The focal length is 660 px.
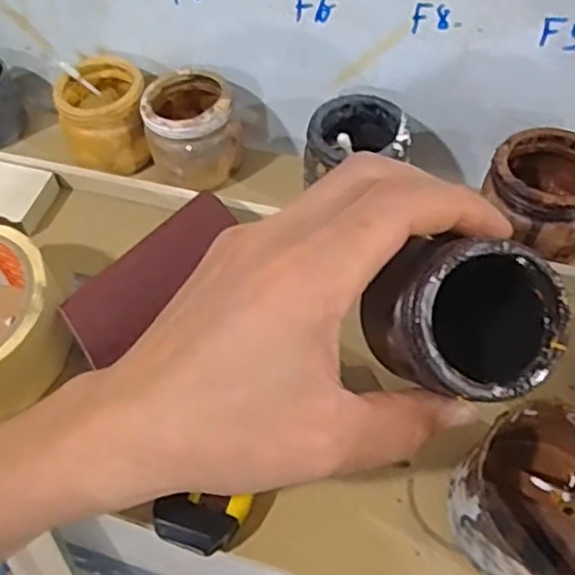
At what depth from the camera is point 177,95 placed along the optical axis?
16.08 inches

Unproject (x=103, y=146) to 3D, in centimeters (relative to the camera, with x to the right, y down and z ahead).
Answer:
(-11.2, -8.6, 38.7)

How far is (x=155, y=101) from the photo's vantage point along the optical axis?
0.393 metres

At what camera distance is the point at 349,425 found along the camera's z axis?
21.9cm

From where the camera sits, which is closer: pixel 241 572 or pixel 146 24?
pixel 146 24

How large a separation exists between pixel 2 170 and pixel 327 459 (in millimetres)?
295

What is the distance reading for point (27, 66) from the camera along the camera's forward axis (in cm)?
43.6

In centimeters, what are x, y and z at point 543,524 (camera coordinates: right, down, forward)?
(10.0, 9.3, 28.0)

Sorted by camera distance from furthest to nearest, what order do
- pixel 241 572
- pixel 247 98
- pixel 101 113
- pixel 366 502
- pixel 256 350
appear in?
pixel 241 572 → pixel 247 98 → pixel 101 113 → pixel 366 502 → pixel 256 350

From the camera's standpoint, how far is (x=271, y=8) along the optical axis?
1.174ft

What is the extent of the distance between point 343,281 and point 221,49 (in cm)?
23.4

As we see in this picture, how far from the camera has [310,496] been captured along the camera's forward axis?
0.995 feet

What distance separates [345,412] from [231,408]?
0.121 ft

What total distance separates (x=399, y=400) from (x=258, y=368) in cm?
5.3

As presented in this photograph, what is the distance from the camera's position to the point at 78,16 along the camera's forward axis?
15.75 inches

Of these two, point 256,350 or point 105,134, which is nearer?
point 256,350

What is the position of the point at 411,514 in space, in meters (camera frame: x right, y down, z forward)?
(0.052, 0.097, 0.297)

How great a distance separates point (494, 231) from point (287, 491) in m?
0.149

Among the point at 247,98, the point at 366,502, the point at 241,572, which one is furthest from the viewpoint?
the point at 241,572

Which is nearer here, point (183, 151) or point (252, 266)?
point (252, 266)

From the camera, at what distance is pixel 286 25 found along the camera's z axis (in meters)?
0.364

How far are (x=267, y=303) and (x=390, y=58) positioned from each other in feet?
0.689

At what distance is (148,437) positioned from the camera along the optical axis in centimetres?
21.6
